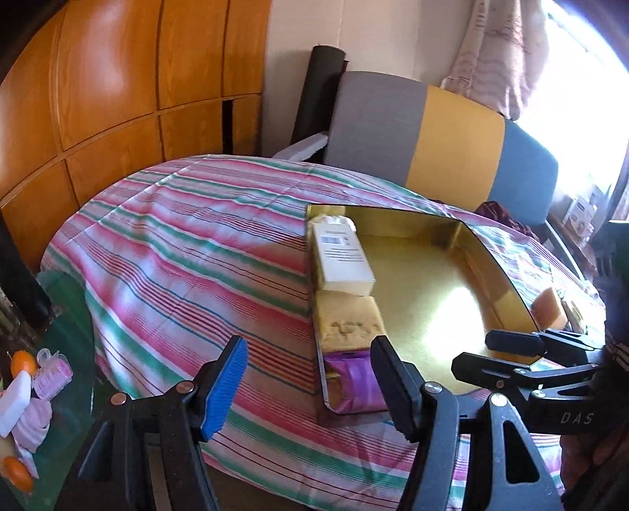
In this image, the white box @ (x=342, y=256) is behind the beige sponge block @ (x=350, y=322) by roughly 36 mm.
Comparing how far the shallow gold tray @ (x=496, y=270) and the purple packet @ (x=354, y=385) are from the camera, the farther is the shallow gold tray.
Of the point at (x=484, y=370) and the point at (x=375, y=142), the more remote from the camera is the point at (x=375, y=142).
